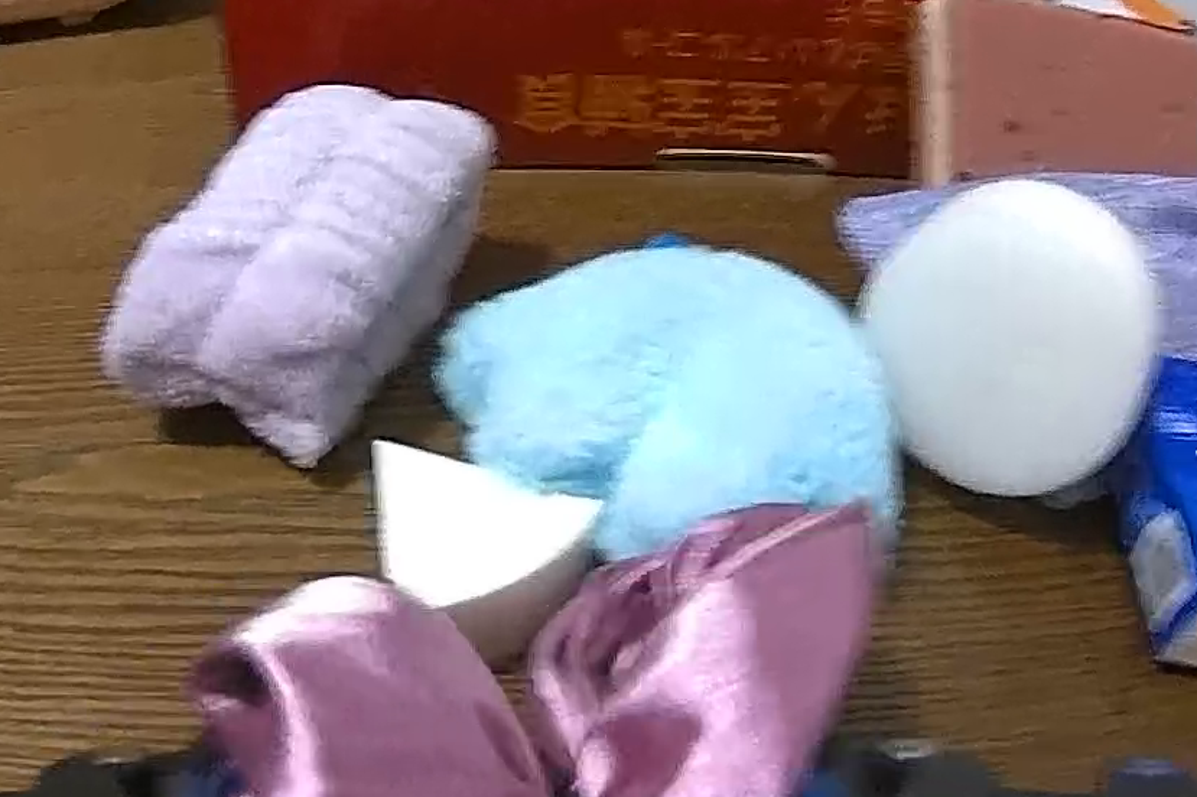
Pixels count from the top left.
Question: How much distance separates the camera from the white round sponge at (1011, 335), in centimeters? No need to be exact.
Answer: ~19 centimeters

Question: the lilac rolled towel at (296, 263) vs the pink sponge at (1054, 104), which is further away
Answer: The pink sponge

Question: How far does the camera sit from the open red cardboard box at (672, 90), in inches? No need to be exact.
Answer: ~12 inches

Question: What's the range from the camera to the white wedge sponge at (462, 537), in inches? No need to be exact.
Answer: ~7 inches

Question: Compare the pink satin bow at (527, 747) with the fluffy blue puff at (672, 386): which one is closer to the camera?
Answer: The pink satin bow

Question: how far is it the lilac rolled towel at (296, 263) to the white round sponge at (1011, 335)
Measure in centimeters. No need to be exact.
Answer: ~14 centimeters

